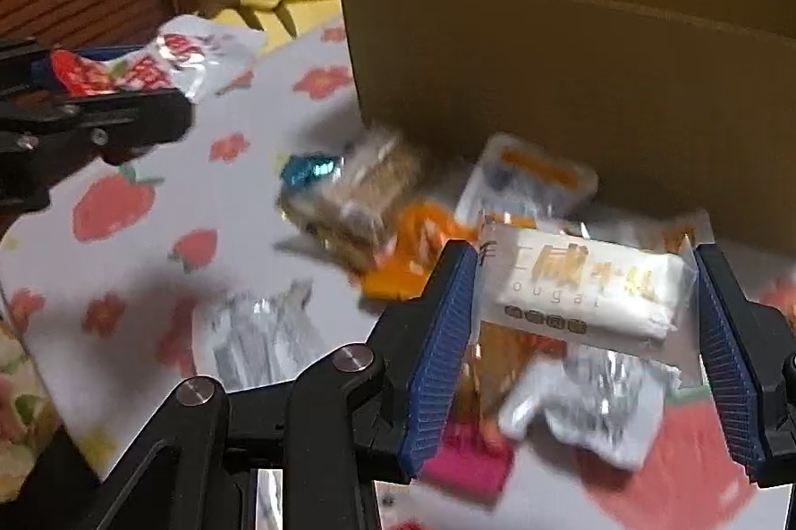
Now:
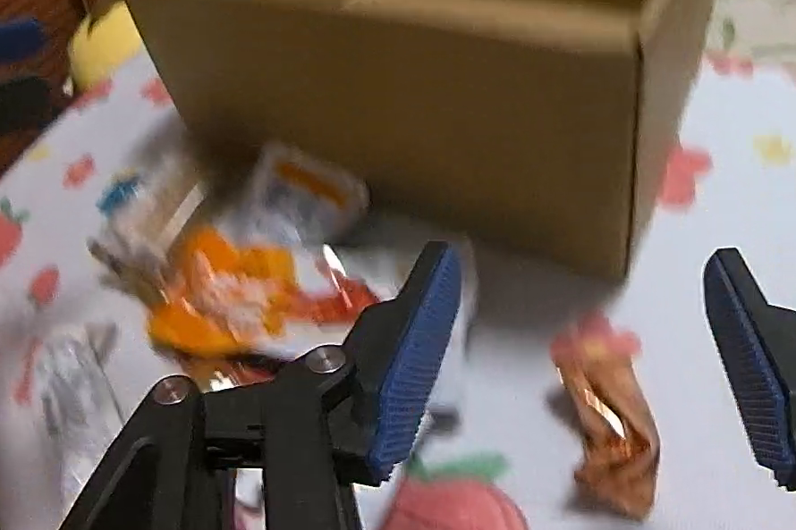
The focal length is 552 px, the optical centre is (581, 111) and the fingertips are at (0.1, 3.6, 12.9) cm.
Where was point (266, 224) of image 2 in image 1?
[497, 201]
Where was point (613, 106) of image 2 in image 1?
out of view
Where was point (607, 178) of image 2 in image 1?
out of view
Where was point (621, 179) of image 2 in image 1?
out of view
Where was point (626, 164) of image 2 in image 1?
out of view
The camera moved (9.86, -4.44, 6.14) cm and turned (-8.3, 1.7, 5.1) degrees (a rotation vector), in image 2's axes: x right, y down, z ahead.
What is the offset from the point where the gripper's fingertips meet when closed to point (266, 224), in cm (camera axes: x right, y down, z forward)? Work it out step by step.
Same point in image 1: (497, 201)
Lens distortion: too large to triangulate
Depth ≈ 22.7 cm
Right of the camera ≈ -14.9 cm
Down from the camera ≈ 5.4 cm
From the fingertips = (right, down, depth) - fingertips = (-14.9, 5.4, 22.7) - (0.1, 3.6, 12.9) = (-15.0, 1.8, 9.8) cm
If I closed now, would that point be between the fingertips? no
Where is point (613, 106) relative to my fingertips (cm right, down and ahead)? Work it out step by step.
Same point in image 1: out of view, so can't triangulate
Depth ≈ 15.8 cm
Right of the camera = (x - centre x) × depth / focal length = (613 - 581) × 15.8 / 552 = 0.9 cm
Down from the camera = (y - centre y) × depth / focal length = (106 - 111) × 15.8 / 552 = -0.1 cm
From the fingertips = (right, down, depth) - fingertips = (0.9, -0.1, 15.8) - (0.1, 3.6, 12.9) = (0.8, -3.7, 2.9) cm
If I closed now, would that point be between the fingertips? no
